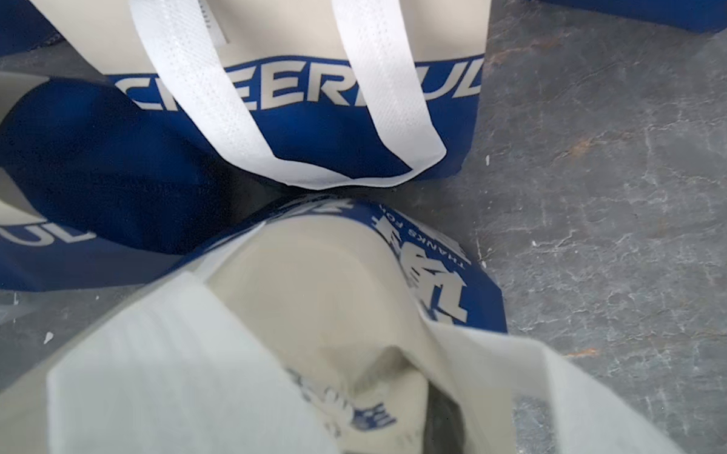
Input: Looking at this photo, what's the depth of the spot at pixel (513, 162) (cm)? Leave out the unit.
Output: 35.9
Input: Looking at this photo, what's the depth of the spot at pixel (562, 185) (cm)? Leave out the unit.
Output: 35.0
Input: Find the distance between the spot at pixel (519, 10) and the camera. Give it in cm. Leave out the unit.
Output: 36.3
Input: Depth reading at the spot at pixel (264, 145) (cm)? Leave out the unit.
Output: 20.1
Input: What depth does the camera see the spot at pixel (236, 128) at (cm)? Leave out the unit.
Output: 18.8
Input: what depth is the spot at pixel (138, 148) at
Give it in cm. Leave out the unit.
Output: 29.5
